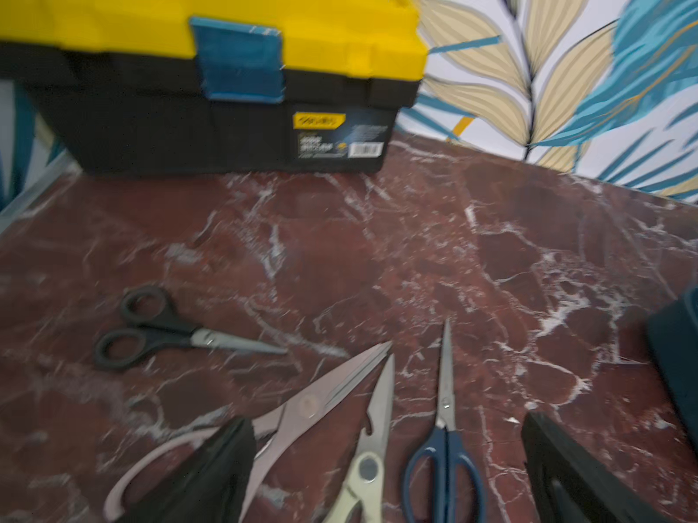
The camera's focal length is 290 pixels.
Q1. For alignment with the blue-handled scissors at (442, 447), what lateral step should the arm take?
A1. 44 millimetres right

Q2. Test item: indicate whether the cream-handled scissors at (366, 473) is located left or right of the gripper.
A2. left

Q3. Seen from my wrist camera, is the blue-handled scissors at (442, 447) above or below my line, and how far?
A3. 146 millimetres down

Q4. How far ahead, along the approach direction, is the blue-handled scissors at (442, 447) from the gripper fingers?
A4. 85 millimetres

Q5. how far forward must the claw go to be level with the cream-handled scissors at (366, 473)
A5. 63 millimetres

